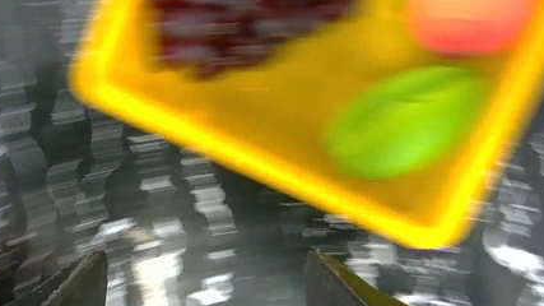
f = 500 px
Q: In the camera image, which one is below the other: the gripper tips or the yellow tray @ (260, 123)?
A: the gripper tips
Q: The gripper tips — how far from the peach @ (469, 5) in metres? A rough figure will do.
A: about 0.23 metres
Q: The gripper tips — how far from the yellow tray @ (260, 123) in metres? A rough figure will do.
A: about 0.22 metres
